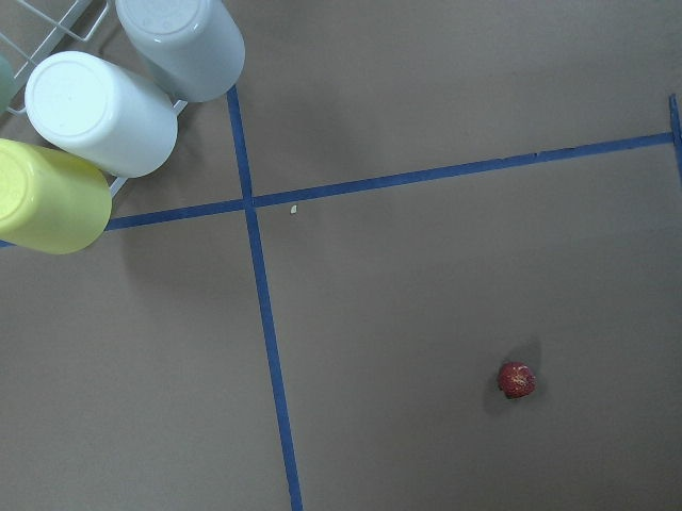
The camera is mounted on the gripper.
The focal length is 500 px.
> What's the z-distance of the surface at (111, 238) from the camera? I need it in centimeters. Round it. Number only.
44
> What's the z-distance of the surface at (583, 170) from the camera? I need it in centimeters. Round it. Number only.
45
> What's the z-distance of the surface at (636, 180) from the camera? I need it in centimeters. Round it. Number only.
45
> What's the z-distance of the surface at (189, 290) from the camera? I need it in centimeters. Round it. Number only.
44
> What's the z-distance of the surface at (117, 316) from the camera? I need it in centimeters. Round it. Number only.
44
